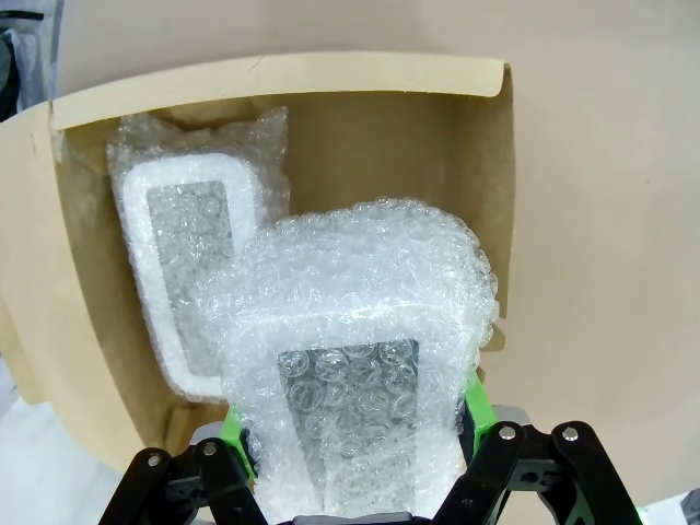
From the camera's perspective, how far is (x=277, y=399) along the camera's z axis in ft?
0.36

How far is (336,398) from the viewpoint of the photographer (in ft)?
0.37

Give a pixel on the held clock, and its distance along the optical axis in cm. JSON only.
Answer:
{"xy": [356, 372], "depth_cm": 10.8}

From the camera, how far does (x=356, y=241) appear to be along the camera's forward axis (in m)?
0.11

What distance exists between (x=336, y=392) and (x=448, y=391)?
3.4 cm

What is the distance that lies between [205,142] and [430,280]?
0.13m

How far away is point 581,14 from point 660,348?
0.28 m

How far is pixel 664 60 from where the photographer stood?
178mm

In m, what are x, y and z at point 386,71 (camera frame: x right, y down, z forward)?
(0.011, -0.063, 0.116)

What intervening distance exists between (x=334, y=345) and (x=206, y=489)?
50mm

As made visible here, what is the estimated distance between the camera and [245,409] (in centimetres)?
11.0

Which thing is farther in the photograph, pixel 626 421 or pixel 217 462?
pixel 626 421

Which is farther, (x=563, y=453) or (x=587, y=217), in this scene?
(x=587, y=217)

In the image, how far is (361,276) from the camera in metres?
0.10

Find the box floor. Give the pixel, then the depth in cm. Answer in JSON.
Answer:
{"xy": [362, 164], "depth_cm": 21.8}

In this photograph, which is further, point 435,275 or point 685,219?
point 685,219

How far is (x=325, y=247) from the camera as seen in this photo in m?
0.11

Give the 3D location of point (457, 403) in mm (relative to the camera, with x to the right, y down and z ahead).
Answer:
(33, 42, 117)

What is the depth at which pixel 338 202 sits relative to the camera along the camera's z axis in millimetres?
227
